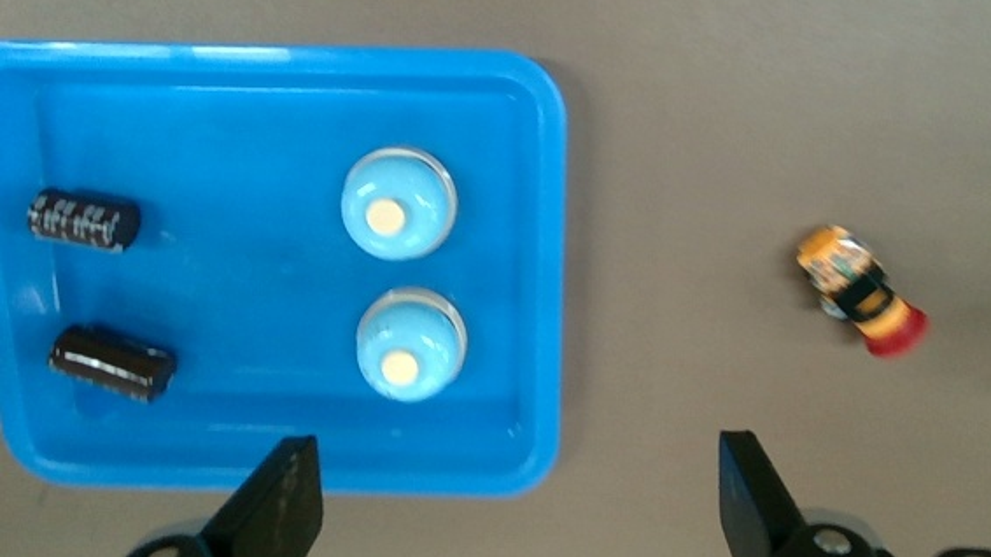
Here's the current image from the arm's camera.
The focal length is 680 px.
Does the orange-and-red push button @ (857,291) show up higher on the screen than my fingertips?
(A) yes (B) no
(A)
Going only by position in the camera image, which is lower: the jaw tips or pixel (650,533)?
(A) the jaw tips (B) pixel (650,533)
(B)
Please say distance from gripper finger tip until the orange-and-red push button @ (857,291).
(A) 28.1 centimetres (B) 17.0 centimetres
(A)
